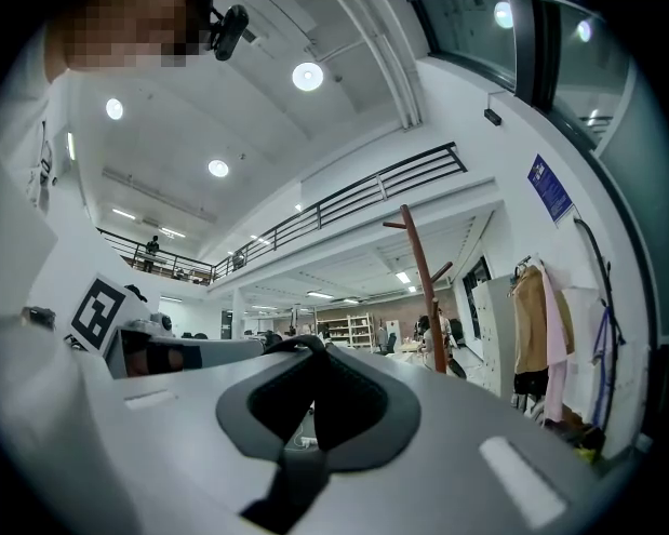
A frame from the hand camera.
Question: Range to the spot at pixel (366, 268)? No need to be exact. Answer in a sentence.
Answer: The z-distance from the camera to the spot at pixel (366, 268) is 159 inches.

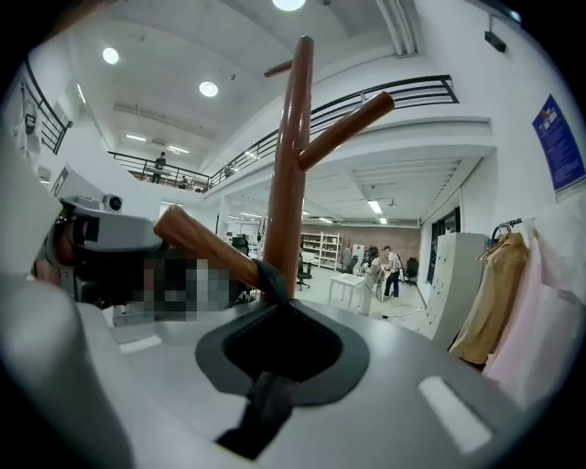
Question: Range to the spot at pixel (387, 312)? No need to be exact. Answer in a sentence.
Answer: The z-distance from the camera to the spot at pixel (387, 312) is 105 inches.

